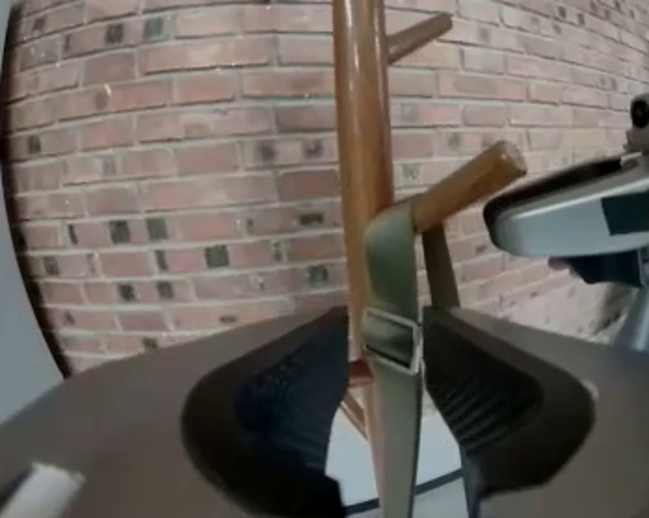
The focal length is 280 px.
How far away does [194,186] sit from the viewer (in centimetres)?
46.4

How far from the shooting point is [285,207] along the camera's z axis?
491 mm

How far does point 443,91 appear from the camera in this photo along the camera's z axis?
1.404 ft

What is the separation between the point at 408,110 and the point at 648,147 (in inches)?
16.58

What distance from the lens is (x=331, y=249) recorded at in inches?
20.89

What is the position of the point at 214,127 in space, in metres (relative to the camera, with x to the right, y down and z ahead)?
(-0.191, -0.207, 0.429)

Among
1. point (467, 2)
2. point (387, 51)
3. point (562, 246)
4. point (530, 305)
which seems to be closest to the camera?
point (562, 246)

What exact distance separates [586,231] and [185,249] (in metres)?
0.55

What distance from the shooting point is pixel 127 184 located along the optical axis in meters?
0.45

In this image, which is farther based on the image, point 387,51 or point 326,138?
point 326,138

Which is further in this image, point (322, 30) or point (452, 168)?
point (452, 168)

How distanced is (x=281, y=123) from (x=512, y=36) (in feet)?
1.76

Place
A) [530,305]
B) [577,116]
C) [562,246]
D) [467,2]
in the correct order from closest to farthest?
[562,246], [467,2], [577,116], [530,305]

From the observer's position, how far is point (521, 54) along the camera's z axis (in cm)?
39.8

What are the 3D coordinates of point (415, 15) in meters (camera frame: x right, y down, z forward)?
(0.152, -0.444, 0.366)

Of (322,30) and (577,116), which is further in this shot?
(577,116)

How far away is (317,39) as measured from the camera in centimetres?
38.1

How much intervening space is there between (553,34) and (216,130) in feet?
2.61

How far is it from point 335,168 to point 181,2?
0.41 meters

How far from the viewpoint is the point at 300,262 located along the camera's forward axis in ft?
1.75

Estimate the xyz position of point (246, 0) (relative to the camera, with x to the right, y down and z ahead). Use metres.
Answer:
(-0.160, -0.416, 0.346)

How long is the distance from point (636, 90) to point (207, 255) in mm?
1317

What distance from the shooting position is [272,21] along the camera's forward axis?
364 mm
